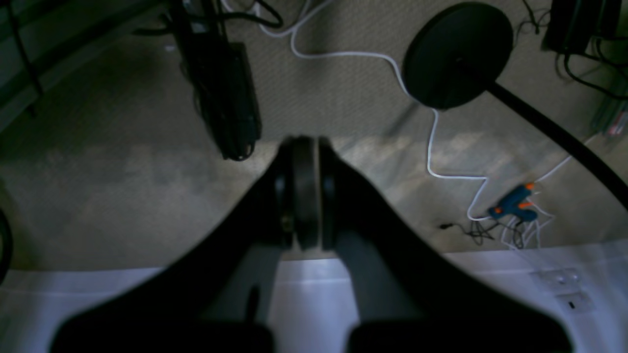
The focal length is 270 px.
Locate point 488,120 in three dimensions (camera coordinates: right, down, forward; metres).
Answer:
(0.465, -0.150, 0.717)

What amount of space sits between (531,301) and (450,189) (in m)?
0.69

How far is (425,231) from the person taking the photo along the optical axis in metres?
1.02

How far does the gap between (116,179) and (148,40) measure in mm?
411

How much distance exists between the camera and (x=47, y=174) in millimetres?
698

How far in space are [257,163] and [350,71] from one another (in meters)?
0.34

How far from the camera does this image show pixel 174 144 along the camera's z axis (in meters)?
0.67

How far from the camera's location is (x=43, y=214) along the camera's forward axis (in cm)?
78.7

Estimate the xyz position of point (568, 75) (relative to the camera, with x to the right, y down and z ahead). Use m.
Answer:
(0.624, -0.250, 0.651)

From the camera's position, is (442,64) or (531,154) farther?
(531,154)

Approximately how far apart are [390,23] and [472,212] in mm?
750

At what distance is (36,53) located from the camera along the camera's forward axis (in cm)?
15.8

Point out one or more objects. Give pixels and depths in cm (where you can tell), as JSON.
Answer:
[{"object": "white cable", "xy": [429, 147]}, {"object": "blue-and-orange glue gun", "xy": [512, 206], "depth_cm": 95.3}]

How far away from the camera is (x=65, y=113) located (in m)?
0.59

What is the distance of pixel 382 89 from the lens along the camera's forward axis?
0.63m

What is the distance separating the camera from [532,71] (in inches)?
25.11

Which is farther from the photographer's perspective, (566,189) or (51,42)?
(566,189)
